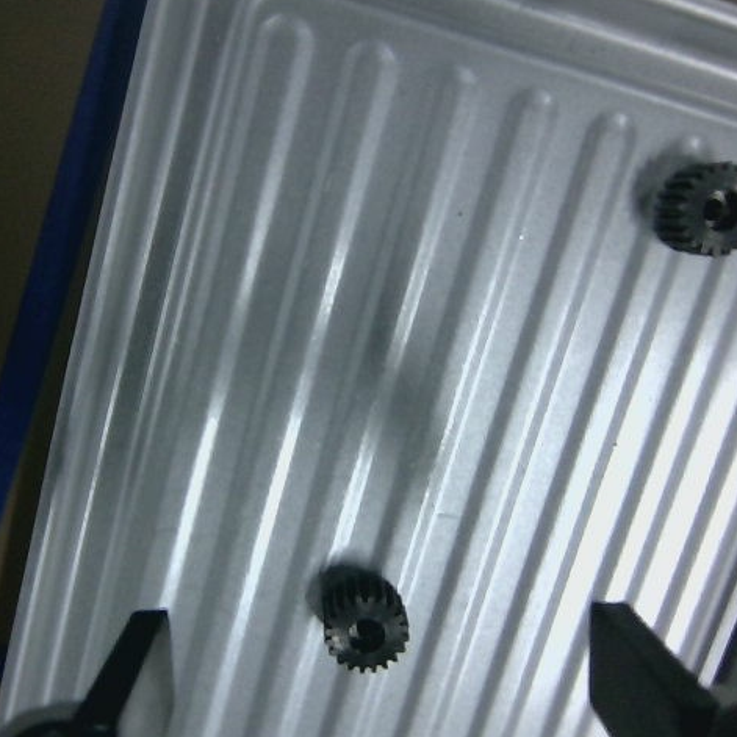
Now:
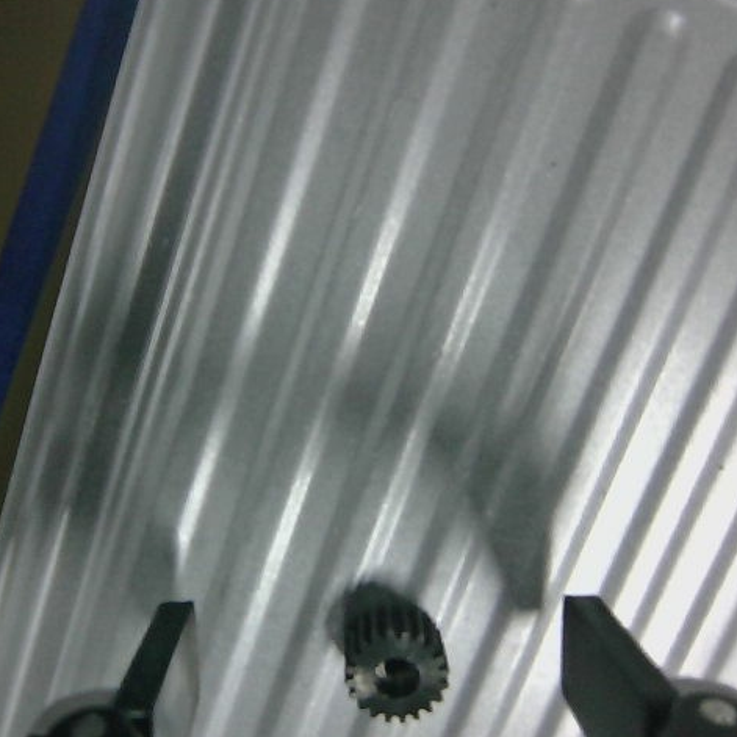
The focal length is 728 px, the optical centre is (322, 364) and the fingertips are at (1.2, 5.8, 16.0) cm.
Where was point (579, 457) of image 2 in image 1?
[501, 445]
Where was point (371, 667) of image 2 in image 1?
[345, 628]
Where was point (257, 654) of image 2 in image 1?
[251, 628]
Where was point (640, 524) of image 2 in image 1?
[556, 495]
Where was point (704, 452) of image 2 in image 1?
[602, 434]
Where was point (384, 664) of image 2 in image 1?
[356, 625]
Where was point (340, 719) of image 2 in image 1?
[323, 675]
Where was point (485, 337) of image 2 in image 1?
[417, 353]
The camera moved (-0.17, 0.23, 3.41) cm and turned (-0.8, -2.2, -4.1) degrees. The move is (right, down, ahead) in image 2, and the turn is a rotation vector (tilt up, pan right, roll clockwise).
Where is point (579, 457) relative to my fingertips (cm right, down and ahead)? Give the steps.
Same point in image 1: (501, 445)
Lens distortion: small
Corrected for the turn = (501, 445) rotated by (0.8, 2.2, 4.1) degrees = (525, 449)
Parallax in x = 525 − 579 = -54 px
Pixels from centre = 525 − 322 = 203 px
Depth = (focal length × move right − pixels from centre × move ahead) / parallax = (728 × (-0.17) − 203 × 3.41) / (-54) = (-123.76 − 692.23) / (-54) = -815.99 / (-54) = 15.1 cm
Right of the camera = (x − centre x) × depth / focal length = (579 − 322) × 15.1 / 728 = 5.3 cm
Down from the camera = (y − centre y) × depth / focal length = (457 − 364) × 15.1 / 728 = 1.9 cm
Offset = (right, down, depth) − fingertips = (5.3, 1.9, 15.1) − (1.2, 5.8, 16.0) = (4.1, -3.9, -0.9) cm
Between the fingers? no
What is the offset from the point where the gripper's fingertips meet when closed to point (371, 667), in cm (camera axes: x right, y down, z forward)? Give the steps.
Same point in image 1: (345, 628)
Lens distortion: small
Corrected for the turn = (345, 628) rotated by (0.8, 2.2, 4.1) degrees = (354, 619)
Parallax in y = 619 − 667 = -48 px
Pixels from centre = 619 − 364 = 255 px
Depth = (focal length × move down − pixels from centre × move ahead) / parallax = (728 × 0.23 − 255 × 3.41) / (-48) = (167.44 − 869.55) / (-48) = -702.11 / (-48) = 14.6 cm
Right of the camera = (x − centre x) × depth / focal length = (371 − 322) × 14.6 / 728 = 1.0 cm
Down from the camera = (y − centre y) × depth / focal length = (667 − 364) × 14.6 / 728 = 6.1 cm
Offset = (right, down, depth) − fingertips = (1.0, 6.1, 14.6) − (1.2, 5.8, 16.0) = (-0.2, 0.3, -1.4) cm
Between the fingers? yes
